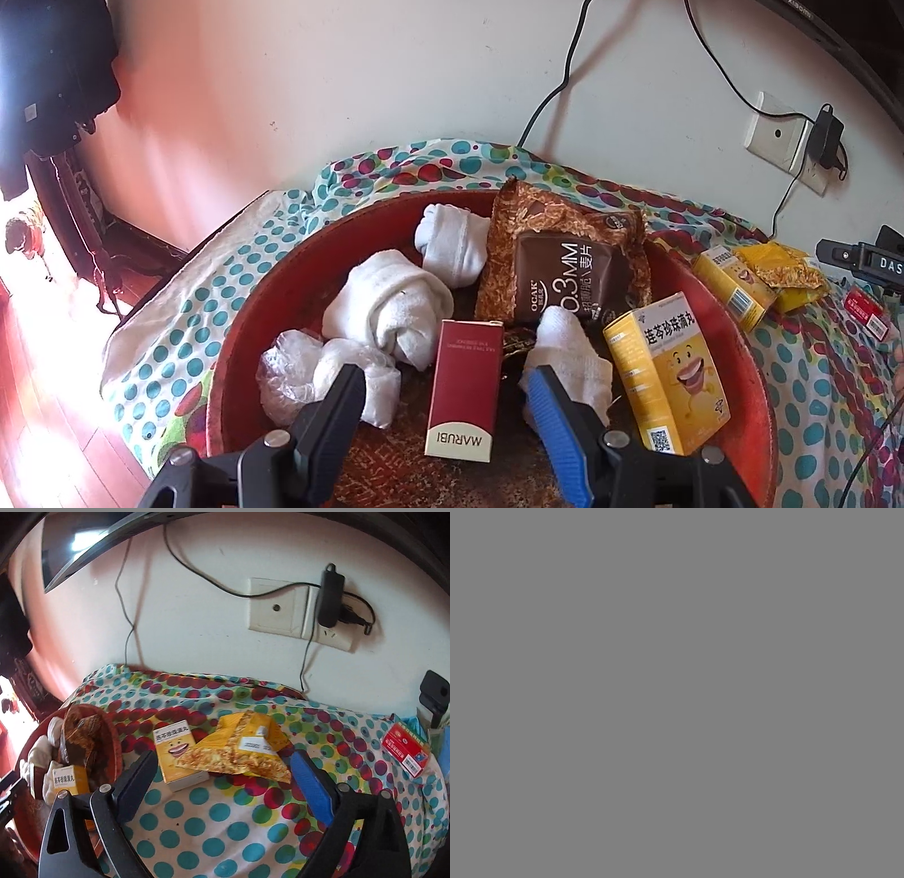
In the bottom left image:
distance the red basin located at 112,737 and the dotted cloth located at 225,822 Approximately 18.7 centimeters.
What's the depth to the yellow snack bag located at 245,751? Approximately 15.9 centimeters.
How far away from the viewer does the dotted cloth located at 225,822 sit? Approximately 16.6 centimeters.
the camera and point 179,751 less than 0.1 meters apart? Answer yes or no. No.
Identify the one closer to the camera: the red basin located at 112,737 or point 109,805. Point 109,805.
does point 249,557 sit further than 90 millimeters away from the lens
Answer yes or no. Yes.
